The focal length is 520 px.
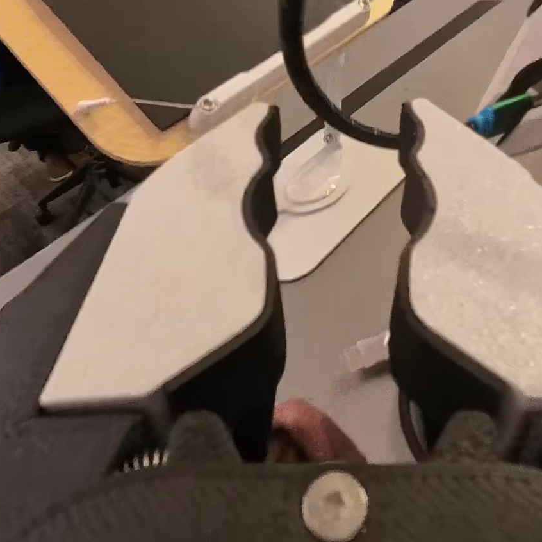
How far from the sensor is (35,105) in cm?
172.6

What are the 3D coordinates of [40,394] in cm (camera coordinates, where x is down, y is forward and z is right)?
(1.3, 7.2, -2.7)

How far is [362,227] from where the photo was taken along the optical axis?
0.50 m

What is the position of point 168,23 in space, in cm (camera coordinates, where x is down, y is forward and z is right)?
(-20.9, 41.4, -8.6)

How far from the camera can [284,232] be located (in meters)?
0.53

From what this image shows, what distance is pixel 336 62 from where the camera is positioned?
0.49 m

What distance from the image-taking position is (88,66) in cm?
39.7

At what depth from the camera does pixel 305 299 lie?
0.47 metres

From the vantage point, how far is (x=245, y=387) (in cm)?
7.8

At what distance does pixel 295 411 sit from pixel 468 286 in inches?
12.49

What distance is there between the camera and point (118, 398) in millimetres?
70

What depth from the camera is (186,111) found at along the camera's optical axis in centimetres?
39.8

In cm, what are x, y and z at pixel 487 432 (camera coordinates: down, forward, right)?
(1.7, 6.1, 2.5)
